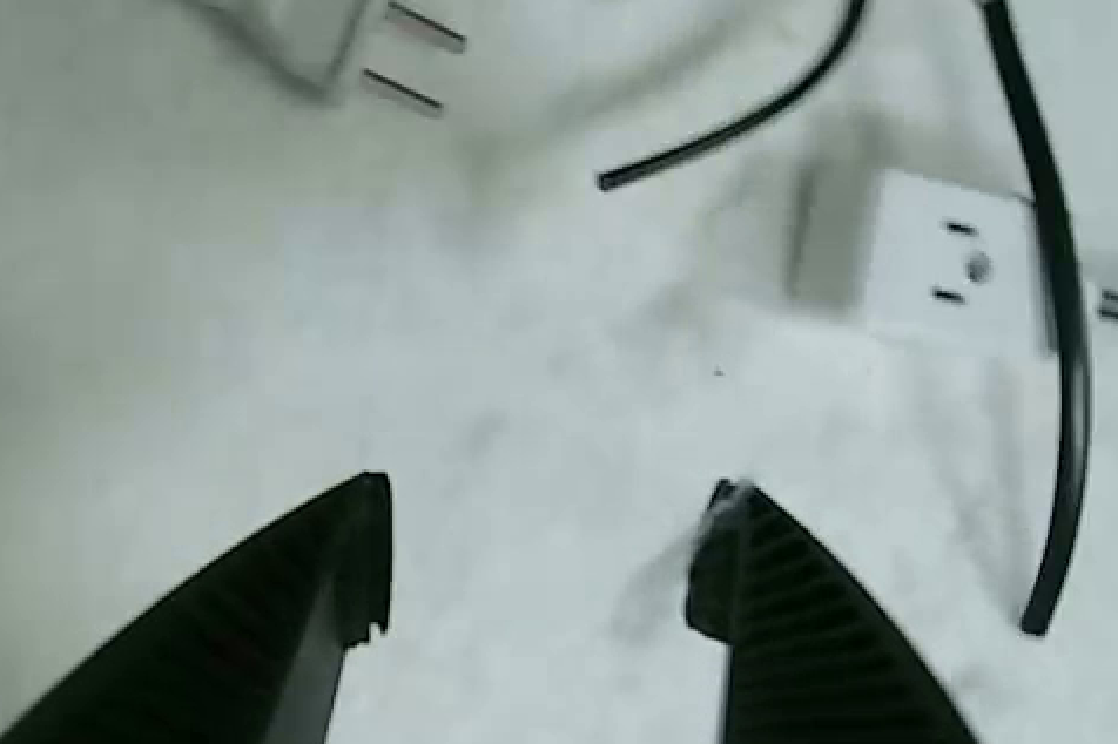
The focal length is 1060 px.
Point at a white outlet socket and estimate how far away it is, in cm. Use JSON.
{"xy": [907, 256], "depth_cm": 18.8}
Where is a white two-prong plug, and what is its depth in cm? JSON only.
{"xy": [311, 5], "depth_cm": 18.0}
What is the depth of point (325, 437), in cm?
18.4
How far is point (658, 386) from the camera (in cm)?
20.1
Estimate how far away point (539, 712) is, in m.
0.197
